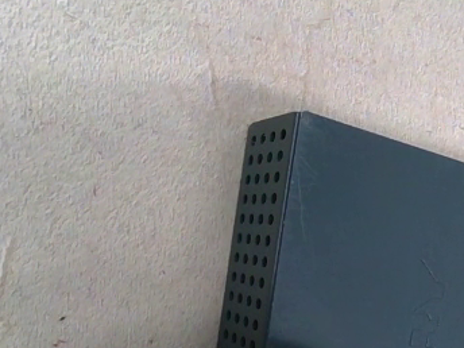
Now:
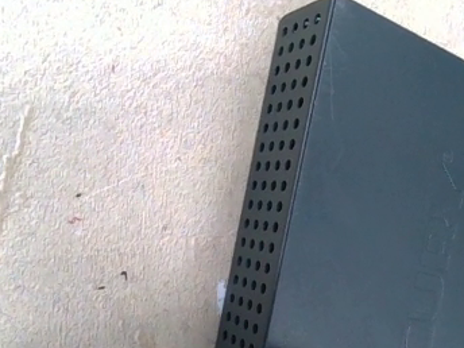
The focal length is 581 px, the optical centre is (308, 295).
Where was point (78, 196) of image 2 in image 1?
[62, 319]
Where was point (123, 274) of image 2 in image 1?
out of view
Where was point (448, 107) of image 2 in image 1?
[432, 208]
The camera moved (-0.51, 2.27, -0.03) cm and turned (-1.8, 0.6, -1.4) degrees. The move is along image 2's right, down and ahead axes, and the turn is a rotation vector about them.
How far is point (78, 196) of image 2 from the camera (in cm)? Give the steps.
Match in image 1: (62, 319)
Lens distortion: small
Corrected for the turn = (62, 319) rotated by (1.8, -0.6, 1.4) degrees = (55, 295)
Shift in y = 295 - 196 = 99 px
Pixels from centre = 295 - 295 = 0 px
Depth = (focal length × move down - pixels from centre × move ahead) / shift = (581 × 2.27 - 0 × (-0.03)) / 99 = (1318.87 - 0) / 99 = 1318.87 / 99 = 13.3 cm
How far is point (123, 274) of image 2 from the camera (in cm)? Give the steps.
Match in image 1: out of view, so can't triangulate
Estimated depth ≈ 14.0 cm
